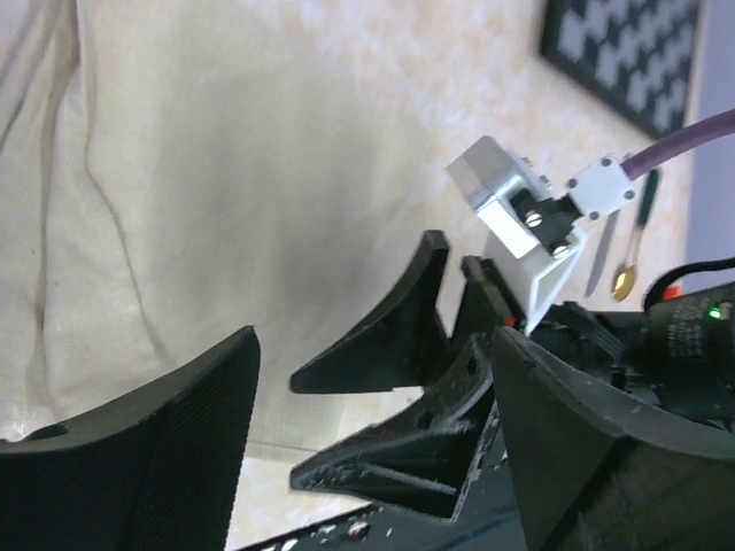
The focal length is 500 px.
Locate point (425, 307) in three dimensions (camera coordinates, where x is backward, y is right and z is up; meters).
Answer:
(-0.273, 0.032, -0.017)

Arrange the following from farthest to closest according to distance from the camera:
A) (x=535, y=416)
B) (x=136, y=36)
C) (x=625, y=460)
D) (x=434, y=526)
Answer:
(x=434, y=526), (x=136, y=36), (x=535, y=416), (x=625, y=460)

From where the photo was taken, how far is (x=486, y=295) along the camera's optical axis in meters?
0.221

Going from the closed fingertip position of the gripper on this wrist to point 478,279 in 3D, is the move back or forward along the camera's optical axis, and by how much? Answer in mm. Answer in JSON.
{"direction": "forward", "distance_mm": 86}

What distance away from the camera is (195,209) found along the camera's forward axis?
29.2 centimetres

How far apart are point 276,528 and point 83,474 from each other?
321 mm

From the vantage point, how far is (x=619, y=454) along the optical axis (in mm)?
72

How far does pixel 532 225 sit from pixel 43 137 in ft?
0.768

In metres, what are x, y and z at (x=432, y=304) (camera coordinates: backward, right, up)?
(-0.273, 0.036, -0.016)

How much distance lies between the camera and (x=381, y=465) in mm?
227

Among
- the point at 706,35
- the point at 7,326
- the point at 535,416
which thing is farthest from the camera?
the point at 706,35

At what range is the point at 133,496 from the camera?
74mm

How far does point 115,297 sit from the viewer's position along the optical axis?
0.269 metres

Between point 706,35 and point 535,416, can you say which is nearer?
point 535,416

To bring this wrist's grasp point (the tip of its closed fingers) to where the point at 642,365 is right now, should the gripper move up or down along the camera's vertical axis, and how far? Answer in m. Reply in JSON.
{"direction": "down", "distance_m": 0.021}

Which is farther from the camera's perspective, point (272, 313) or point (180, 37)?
point (272, 313)

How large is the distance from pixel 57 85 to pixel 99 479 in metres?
0.248

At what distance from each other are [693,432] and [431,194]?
34.4 centimetres

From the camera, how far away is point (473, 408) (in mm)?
204

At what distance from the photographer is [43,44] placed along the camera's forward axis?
0.240 metres

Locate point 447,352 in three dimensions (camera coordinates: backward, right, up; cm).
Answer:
(-26.6, 4.3, -4.2)

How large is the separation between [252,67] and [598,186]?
218 millimetres

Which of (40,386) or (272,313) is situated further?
(272,313)

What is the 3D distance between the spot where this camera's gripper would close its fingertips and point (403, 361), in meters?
0.145

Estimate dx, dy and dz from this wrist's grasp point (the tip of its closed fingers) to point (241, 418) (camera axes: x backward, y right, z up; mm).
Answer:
(19, -35, -18)

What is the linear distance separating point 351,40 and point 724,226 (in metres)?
0.684

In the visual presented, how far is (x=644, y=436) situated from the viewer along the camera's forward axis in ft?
0.224
